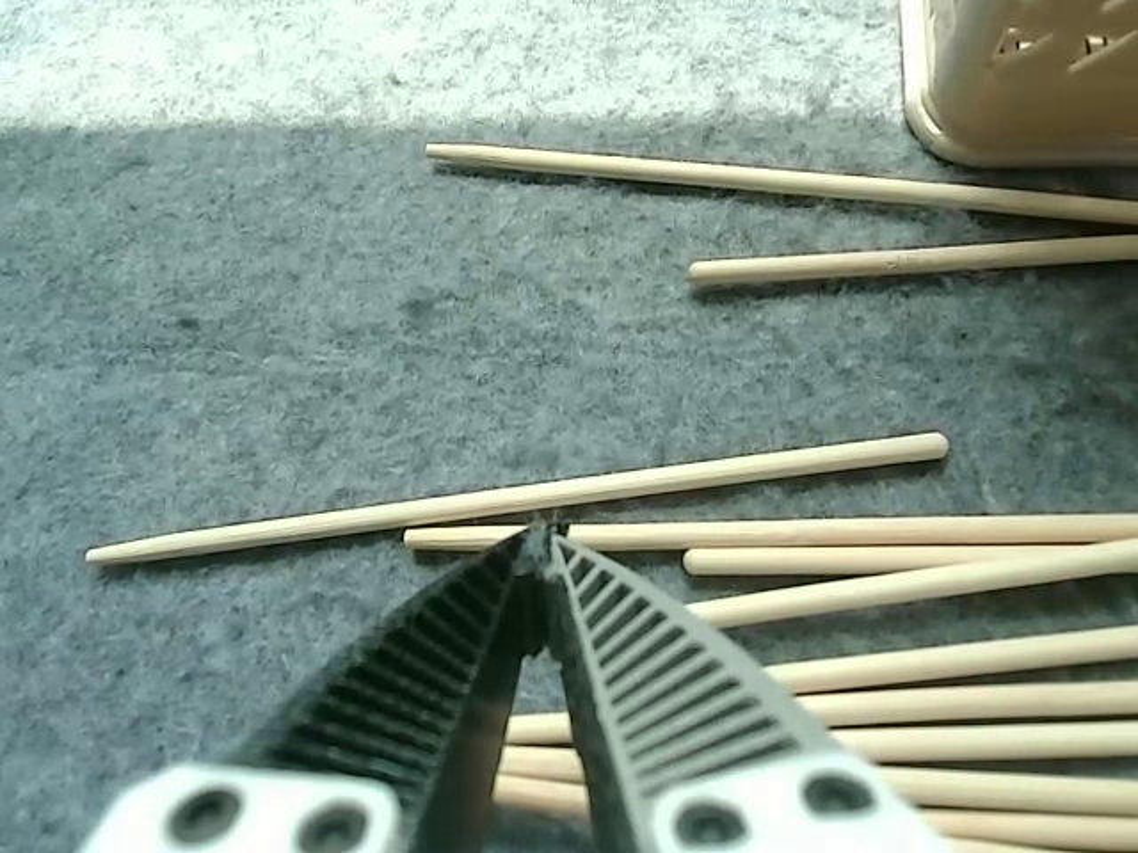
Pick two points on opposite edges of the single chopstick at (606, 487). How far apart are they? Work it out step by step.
Real size ~ 19.3 cm
Edges: (85, 555), (946, 444)
Size in the image = sqrt((946 - 85)**2 + (555 - 444)**2) = 868 px
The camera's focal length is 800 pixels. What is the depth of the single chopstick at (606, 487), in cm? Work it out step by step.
Distance from the camera = focal length * real size / size in the image = 800 * 19.3 / 868 = 17.8 cm
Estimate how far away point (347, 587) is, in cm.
17.7
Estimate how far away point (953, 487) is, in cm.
16.8
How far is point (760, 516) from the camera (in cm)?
17.1
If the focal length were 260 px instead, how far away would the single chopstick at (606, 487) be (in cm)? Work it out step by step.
Distance from the camera = focal length * real size / size in the image = 260 * 19.3 / 868 = 5.8 cm
